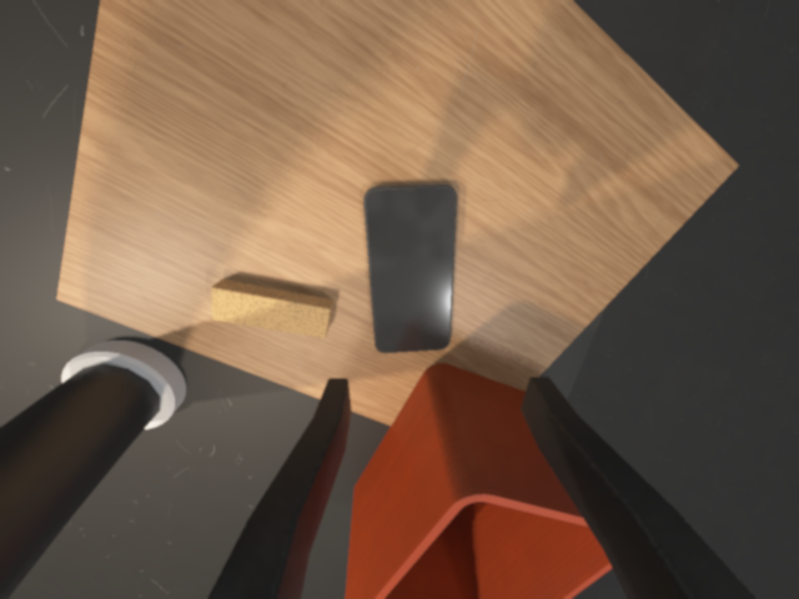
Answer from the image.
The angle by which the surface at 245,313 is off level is 0°.
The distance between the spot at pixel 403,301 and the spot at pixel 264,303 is 4.4 inches.
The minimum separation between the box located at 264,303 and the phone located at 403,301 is 1.3 inches.
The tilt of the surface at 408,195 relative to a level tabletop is 1°.
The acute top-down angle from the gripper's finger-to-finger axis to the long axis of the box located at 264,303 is 13°.
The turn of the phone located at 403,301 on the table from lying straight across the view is 88°.
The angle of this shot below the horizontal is 65°.
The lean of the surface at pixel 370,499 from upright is 0°.
